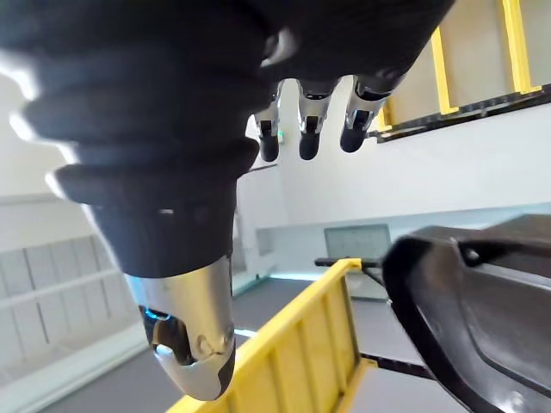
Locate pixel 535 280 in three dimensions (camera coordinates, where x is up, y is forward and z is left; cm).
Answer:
(-2.8, 11.0, -11.4)

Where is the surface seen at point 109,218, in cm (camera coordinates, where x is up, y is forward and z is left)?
(0.0, 4.9, 3.0)

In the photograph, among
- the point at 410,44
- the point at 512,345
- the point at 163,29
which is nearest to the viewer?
the point at 163,29

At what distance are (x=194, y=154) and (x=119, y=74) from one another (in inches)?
0.61

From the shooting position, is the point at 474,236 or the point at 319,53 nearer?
the point at 319,53

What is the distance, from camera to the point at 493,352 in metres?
0.132

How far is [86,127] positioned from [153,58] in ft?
0.050

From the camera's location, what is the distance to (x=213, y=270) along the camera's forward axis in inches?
2.55

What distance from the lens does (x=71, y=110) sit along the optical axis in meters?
0.039

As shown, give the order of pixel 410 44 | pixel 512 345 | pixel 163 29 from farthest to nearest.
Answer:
pixel 512 345 → pixel 410 44 → pixel 163 29

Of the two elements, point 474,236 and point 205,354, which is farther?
point 474,236

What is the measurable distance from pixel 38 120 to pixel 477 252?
16.8cm

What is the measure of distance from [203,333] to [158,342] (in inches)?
0.46

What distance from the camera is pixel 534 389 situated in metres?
0.143

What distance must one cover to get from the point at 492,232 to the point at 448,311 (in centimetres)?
5.1

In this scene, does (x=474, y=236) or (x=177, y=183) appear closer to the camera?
(x=177, y=183)

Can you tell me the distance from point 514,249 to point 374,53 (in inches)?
4.51

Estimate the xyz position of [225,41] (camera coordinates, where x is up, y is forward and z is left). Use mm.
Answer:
(28, 42, 7)

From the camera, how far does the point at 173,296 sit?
6.1 cm

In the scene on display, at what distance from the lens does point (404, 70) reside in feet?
0.228

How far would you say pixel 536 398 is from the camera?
16.4 centimetres

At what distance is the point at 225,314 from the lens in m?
0.074

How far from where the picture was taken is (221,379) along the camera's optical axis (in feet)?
0.266
